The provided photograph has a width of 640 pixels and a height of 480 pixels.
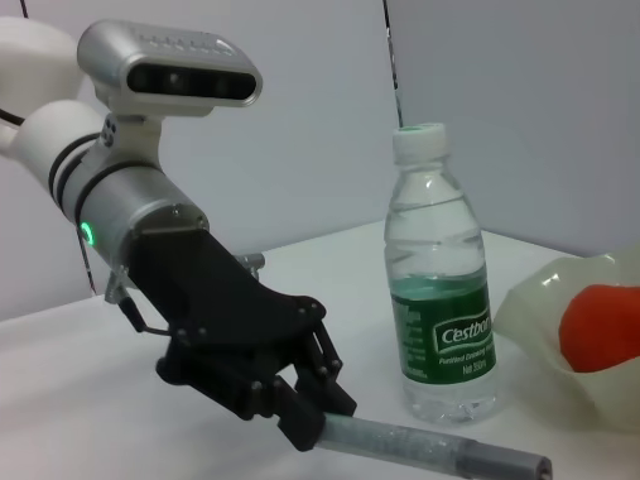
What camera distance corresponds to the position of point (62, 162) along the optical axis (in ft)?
1.47

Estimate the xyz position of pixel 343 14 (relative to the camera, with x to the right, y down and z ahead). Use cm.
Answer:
(2.9, -27.1, 91.4)

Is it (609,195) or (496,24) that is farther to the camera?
(496,24)

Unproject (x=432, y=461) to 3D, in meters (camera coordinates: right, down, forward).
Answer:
(0.046, 0.090, 0.313)

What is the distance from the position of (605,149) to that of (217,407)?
396mm

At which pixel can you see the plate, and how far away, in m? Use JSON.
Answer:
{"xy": [542, 307], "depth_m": 0.507}

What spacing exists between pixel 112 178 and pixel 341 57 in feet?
1.81

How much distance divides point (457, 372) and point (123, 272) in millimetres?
196

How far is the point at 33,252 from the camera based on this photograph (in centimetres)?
85.2

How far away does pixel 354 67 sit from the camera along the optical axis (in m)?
0.93

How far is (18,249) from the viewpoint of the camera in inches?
33.30

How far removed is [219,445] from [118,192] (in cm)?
17.5

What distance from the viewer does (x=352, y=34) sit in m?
0.92

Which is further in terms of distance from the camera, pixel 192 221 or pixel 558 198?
pixel 558 198

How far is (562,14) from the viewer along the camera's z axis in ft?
2.19

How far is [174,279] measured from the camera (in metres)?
0.38

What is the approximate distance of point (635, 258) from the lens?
0.54m

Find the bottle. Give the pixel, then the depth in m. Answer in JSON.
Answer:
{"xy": [439, 294], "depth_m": 0.434}

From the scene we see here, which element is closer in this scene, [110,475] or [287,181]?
[110,475]
